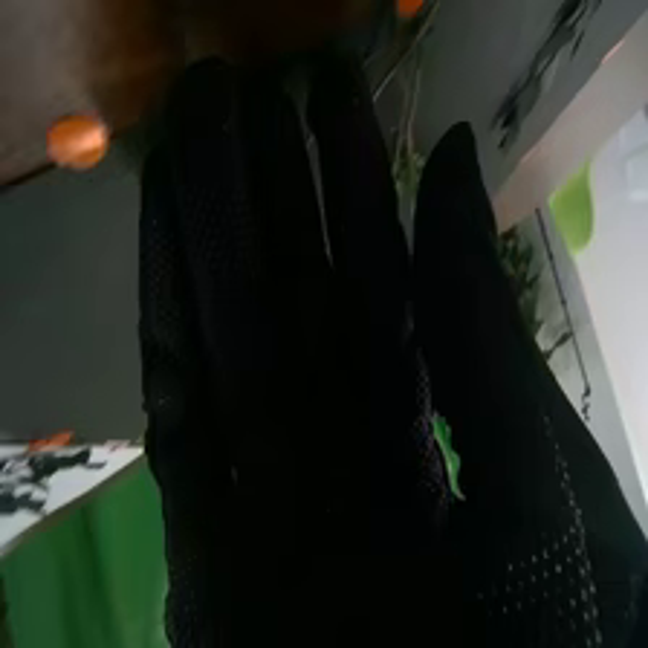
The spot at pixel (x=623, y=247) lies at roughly 248 cm from the camera.
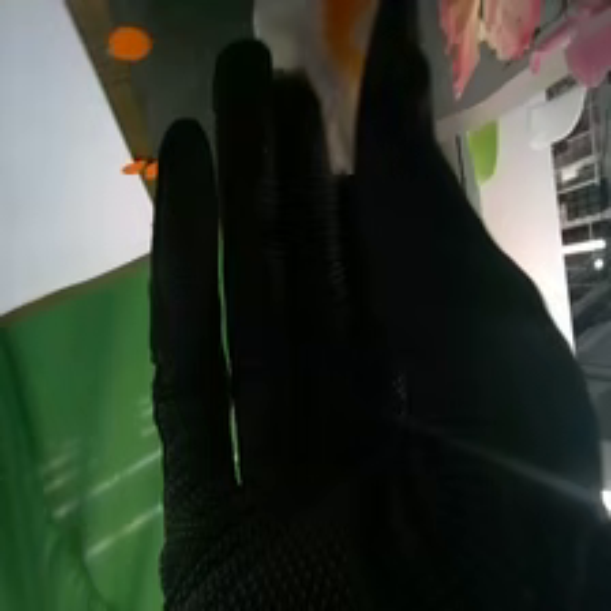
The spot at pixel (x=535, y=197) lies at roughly 284 cm from the camera.
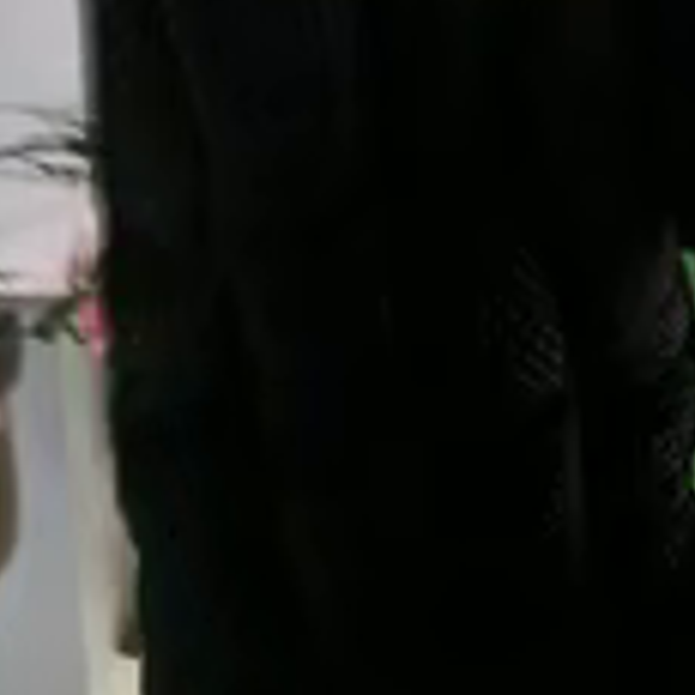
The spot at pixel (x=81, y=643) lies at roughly 311 cm from the camera.
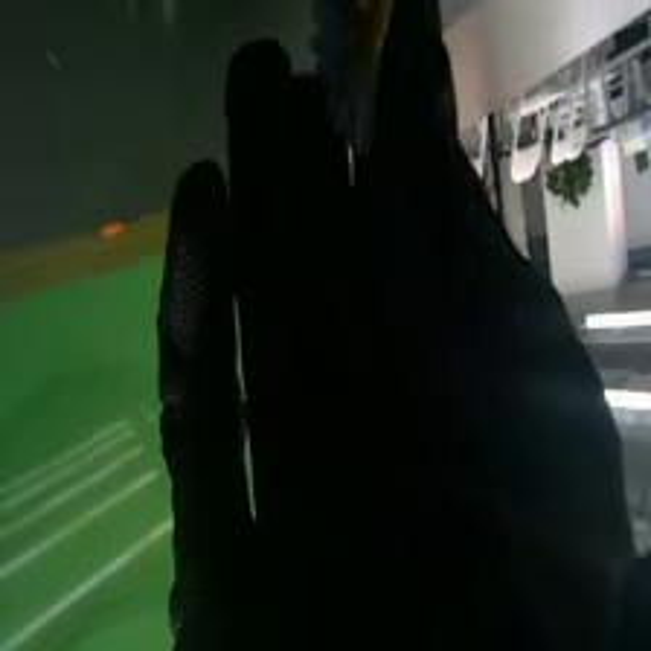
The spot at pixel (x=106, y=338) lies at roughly 34 cm from the camera.
